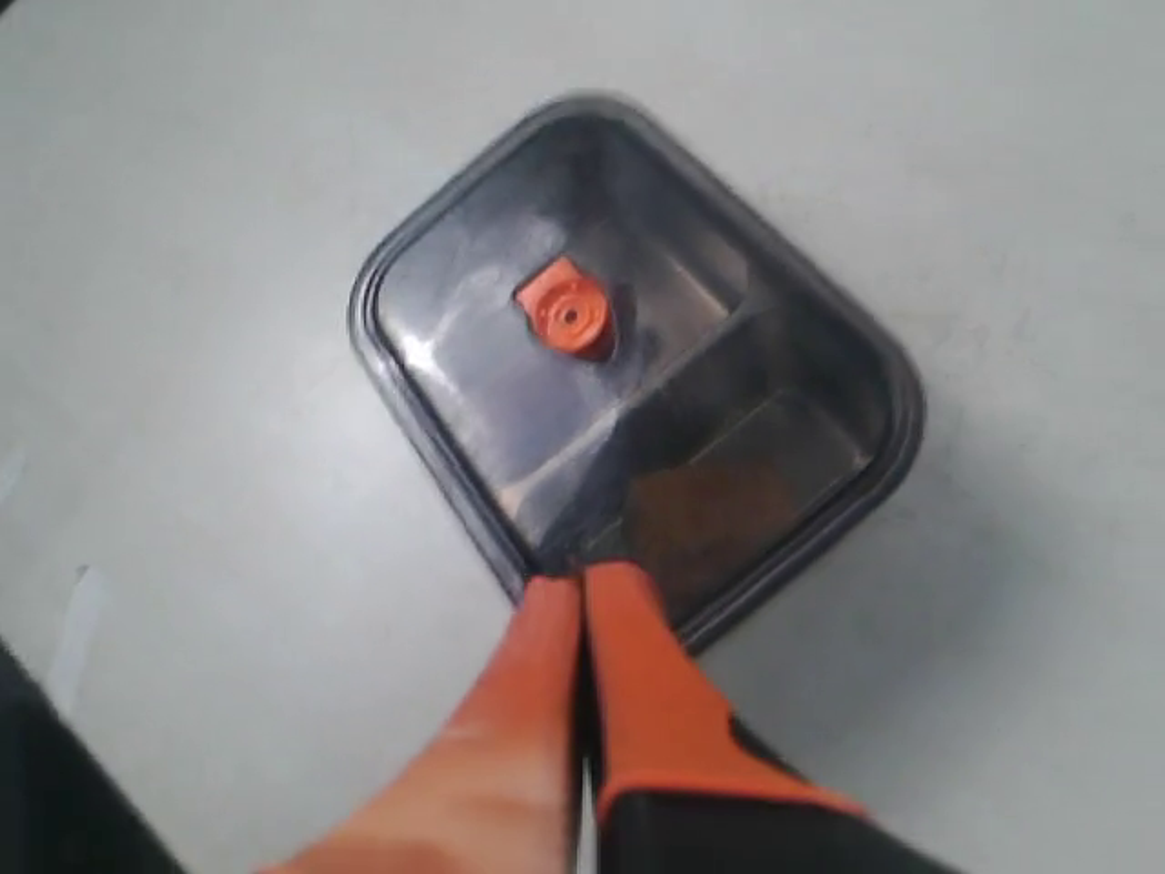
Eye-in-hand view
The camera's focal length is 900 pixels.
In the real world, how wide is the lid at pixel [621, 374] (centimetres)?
Roughly 15.6 cm.
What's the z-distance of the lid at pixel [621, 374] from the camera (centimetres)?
Maybe 36.1 cm.
